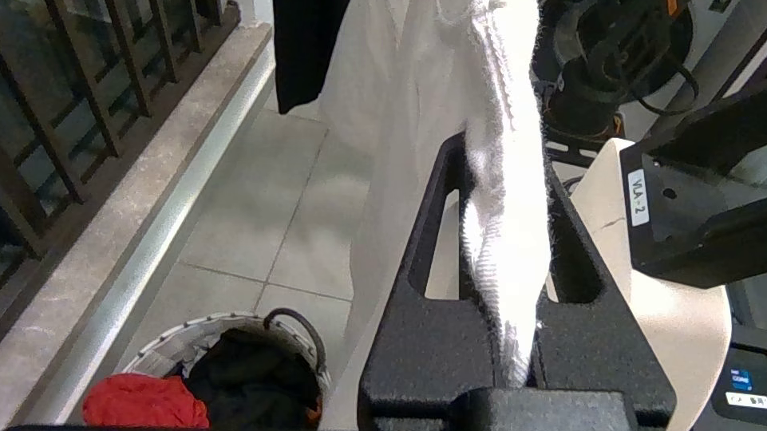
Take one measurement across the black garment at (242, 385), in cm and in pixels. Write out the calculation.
Actual size ~ 21.4 cm
Endpoints: (198, 361), (306, 420)
Size in pixels = sqrt((306 - 198)**2 + (420 - 361)**2) = 123 px
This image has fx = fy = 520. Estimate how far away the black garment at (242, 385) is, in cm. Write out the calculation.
Depth = focal length * actual size / size in pixels = 520 * 21.4 / 123 = 90.5 cm
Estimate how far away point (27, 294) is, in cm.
90.7
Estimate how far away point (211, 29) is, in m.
1.388
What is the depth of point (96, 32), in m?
1.006
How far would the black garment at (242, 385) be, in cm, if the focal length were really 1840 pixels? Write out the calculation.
Depth = focal length * actual size / size in pixels = 1840 * 21.4 / 123 = 320.1 cm
